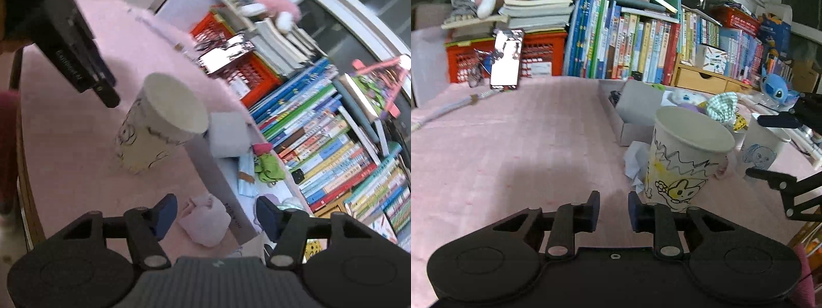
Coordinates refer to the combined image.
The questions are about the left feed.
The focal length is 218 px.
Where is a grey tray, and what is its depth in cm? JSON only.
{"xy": [222, 185], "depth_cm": 27.3}
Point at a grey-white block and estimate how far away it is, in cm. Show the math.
Position in the image: (228, 135)
Edges: (228, 112), (230, 157)
Span in pixels = √((230 - 228)² + (157 - 112)²) = 45 px
Physical span ≈ 6.8 cm
Distance from the camera = focal length · physical span / span in pixels = 218 · 6.8 / 45 = 32.9 cm
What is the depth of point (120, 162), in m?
0.20
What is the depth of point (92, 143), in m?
0.19
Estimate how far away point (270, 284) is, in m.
0.05
